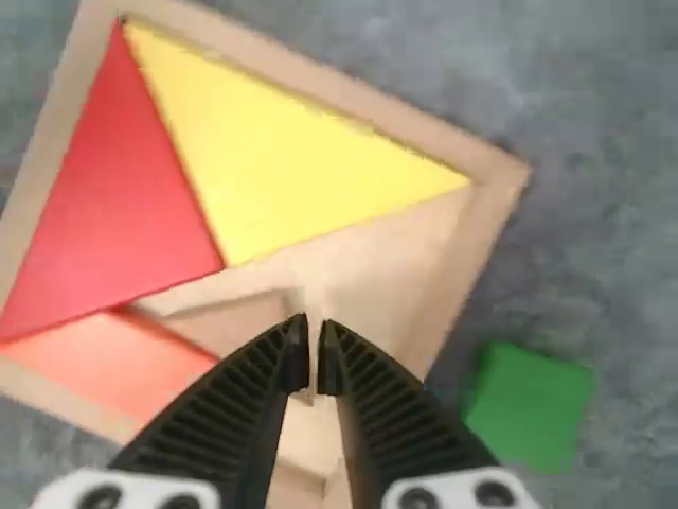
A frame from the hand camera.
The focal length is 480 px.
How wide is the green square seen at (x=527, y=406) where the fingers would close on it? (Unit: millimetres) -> 33 mm.
